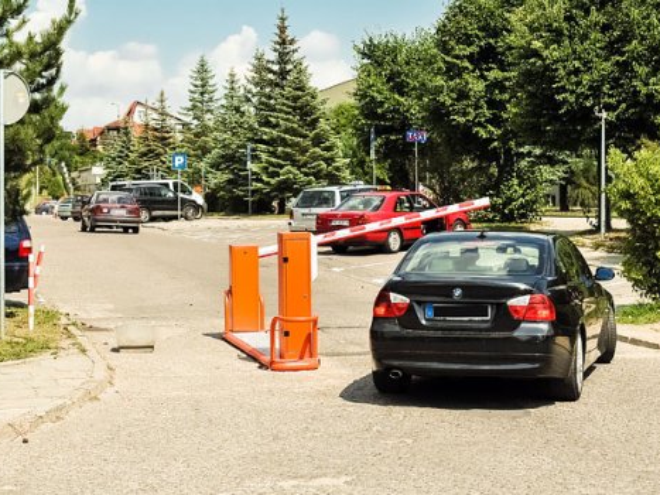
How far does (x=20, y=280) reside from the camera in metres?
16.1

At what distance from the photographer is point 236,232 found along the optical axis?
4013cm

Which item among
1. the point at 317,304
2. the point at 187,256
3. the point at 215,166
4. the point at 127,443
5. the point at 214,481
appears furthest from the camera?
the point at 215,166

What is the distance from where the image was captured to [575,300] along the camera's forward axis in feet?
29.2

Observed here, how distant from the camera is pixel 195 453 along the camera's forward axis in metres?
6.87

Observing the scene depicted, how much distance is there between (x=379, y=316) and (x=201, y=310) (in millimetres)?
7758

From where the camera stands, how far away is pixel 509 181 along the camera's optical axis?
40.7m

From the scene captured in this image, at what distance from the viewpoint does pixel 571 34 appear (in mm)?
32366

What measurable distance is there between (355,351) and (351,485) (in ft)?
19.1

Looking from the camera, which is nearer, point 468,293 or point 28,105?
point 468,293

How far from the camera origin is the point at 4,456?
22.6 ft

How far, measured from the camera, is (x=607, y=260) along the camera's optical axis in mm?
23810

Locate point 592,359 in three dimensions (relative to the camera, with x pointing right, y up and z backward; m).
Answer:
(2.35, -1.00, -9.67)

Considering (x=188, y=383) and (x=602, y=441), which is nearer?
(x=602, y=441)

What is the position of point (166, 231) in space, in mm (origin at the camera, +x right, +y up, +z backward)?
(-6542, 648, -43016)

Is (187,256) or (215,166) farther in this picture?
(215,166)

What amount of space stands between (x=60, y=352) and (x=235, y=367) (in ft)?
6.11

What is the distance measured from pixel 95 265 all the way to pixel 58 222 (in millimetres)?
36440

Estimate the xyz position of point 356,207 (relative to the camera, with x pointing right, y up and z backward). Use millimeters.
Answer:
(685, 1029, -27568)

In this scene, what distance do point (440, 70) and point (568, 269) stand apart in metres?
32.8

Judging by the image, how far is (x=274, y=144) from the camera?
6279 cm

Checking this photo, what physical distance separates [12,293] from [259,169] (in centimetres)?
4487

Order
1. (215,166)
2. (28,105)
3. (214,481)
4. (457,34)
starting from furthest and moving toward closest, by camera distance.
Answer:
(215,166), (457,34), (28,105), (214,481)
